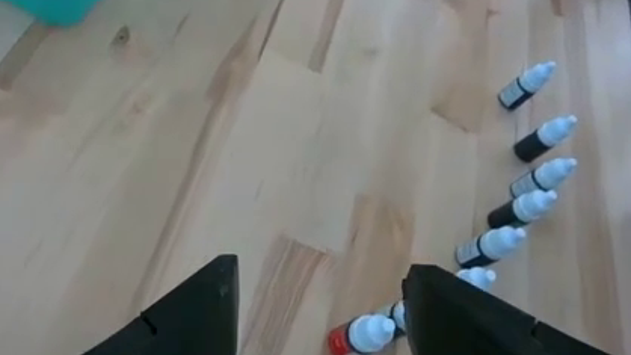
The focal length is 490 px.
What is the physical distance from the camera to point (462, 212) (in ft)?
1.11

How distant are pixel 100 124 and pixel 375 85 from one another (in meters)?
0.19

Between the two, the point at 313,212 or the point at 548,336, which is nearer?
the point at 548,336

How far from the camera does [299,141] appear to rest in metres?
0.31

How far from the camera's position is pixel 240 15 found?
0.34m

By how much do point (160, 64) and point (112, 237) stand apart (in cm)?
11.7

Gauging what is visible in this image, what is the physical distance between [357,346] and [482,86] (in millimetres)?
259

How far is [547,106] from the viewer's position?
432mm

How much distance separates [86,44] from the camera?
0.28 metres

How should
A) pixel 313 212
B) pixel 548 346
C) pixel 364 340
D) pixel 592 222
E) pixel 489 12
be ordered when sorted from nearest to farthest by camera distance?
pixel 548 346
pixel 364 340
pixel 313 212
pixel 592 222
pixel 489 12

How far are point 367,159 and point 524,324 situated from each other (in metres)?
0.25

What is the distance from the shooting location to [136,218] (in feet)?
0.81

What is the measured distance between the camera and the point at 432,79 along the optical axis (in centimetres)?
39.1

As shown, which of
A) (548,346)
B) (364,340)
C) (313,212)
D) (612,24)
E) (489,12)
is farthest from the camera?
(612,24)

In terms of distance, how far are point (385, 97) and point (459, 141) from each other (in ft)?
0.21

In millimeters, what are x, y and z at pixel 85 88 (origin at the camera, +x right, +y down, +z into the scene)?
(-131, -51, 271)

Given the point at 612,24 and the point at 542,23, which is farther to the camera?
the point at 612,24

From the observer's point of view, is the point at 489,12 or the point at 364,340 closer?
the point at 364,340

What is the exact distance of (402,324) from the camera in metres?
0.26

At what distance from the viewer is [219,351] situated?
0.08m

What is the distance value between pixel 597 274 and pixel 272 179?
9.80 inches

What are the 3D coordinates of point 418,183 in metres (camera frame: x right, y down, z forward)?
(0.069, 0.004, 0.336)

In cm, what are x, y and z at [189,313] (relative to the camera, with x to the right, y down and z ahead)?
(-2.0, 2.1, 7.4)
